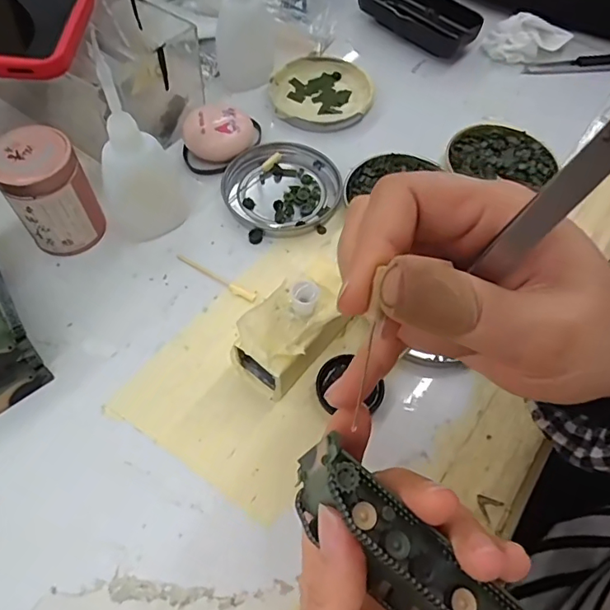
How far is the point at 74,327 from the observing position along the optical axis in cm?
29.2

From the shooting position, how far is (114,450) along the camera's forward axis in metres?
0.256

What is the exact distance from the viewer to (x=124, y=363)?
0.921 ft

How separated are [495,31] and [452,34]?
0.035m

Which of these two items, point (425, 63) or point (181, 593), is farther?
point (425, 63)

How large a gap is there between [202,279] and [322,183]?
112 millimetres

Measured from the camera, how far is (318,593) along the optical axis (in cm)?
15.7

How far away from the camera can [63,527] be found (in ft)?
0.779

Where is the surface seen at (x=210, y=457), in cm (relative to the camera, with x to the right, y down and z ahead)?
(-4.8, 7.8, 25.6)

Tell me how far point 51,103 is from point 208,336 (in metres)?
0.224

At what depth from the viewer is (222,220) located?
1.095ft

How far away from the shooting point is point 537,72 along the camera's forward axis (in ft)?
1.422

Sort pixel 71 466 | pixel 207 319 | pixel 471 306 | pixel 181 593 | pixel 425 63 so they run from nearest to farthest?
pixel 471 306 < pixel 181 593 < pixel 71 466 < pixel 207 319 < pixel 425 63

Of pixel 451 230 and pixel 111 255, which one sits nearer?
pixel 451 230

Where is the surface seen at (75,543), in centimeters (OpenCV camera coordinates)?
(-10.7, 11.1, 23.4)

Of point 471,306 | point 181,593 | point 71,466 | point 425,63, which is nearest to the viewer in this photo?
point 471,306

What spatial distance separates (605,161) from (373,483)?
0.112 meters

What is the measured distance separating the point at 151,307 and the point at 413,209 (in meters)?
0.193

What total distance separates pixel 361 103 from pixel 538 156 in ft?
0.456

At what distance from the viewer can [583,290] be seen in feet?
0.512

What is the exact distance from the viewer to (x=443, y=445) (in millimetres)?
263

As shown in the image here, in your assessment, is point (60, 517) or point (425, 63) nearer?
point (60, 517)

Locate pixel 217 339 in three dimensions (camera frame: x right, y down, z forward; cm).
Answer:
(-5.0, 2.0, 28.9)
